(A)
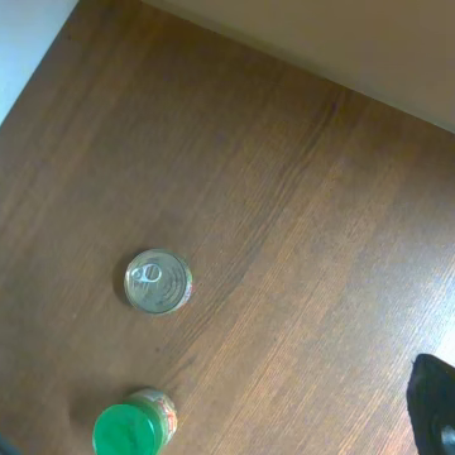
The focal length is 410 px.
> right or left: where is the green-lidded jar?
left
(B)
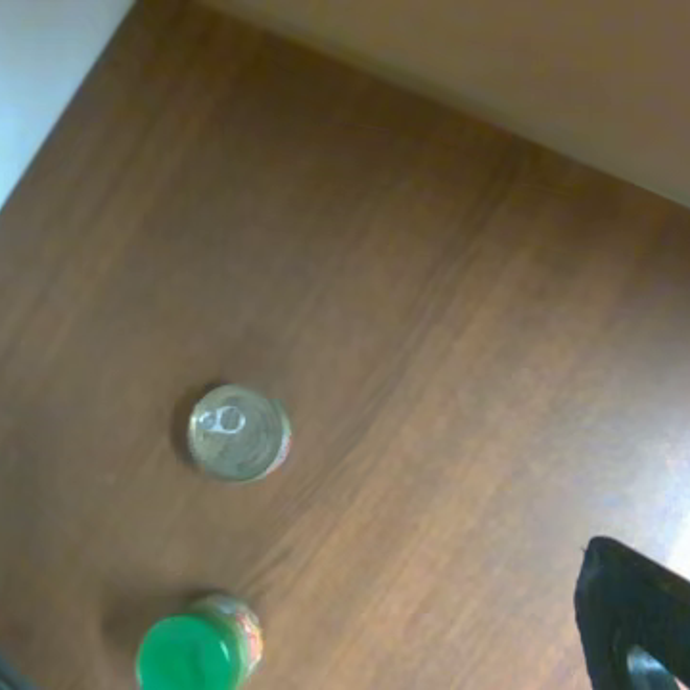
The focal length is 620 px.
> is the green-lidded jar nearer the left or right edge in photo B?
left
